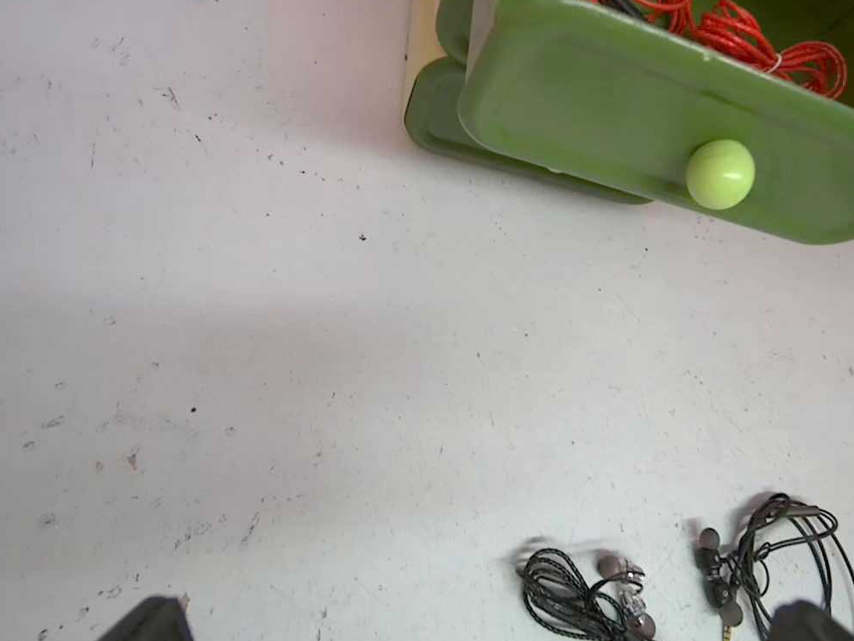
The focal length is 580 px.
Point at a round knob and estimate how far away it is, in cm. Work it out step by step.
Location: (722, 161)
Opposite edges: (686, 174), (755, 174)
Size in pixels = 755 − 686 = 69 px
Real size ≈ 2.4 cm
Depth = focal length × real size / size in pixels = 580 × 2.4 / 69 = 20.2 cm
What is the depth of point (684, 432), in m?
0.370
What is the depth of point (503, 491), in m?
0.308
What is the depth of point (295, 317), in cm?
30.7
